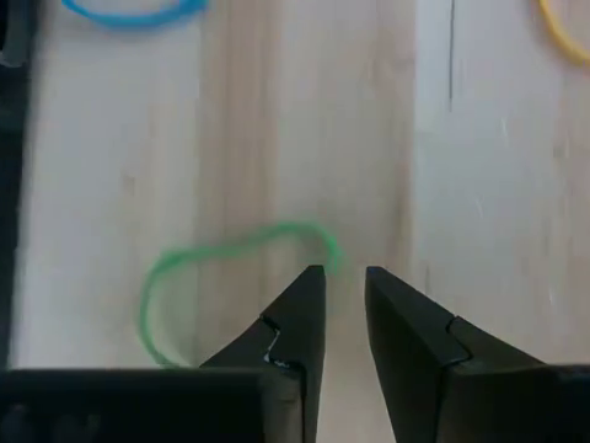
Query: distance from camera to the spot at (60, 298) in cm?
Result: About 14.6 cm.
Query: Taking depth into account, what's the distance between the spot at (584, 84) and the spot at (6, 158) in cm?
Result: Estimated: 19.9 cm.
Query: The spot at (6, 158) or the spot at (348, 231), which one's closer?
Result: Pretty sure it's the spot at (348, 231).
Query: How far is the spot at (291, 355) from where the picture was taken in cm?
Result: Its depth is about 6.3 cm.
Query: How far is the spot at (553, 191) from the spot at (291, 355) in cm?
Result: About 9.7 cm apart.
